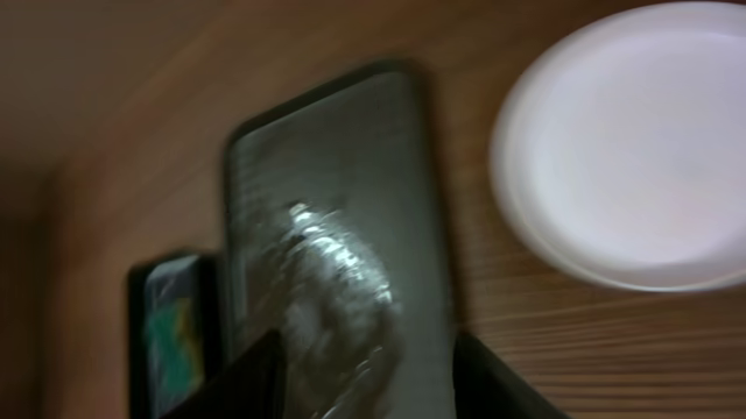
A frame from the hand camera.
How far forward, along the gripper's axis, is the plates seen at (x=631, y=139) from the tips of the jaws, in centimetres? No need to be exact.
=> 20 centimetres
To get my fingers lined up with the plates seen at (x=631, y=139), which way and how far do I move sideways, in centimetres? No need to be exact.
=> 19 centimetres to the right
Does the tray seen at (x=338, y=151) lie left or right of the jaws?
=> left
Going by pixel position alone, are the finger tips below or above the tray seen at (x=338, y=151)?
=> below
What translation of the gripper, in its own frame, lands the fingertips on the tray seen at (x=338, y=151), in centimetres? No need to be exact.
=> 4 centimetres to the left, 5 centimetres down, 34 centimetres forward
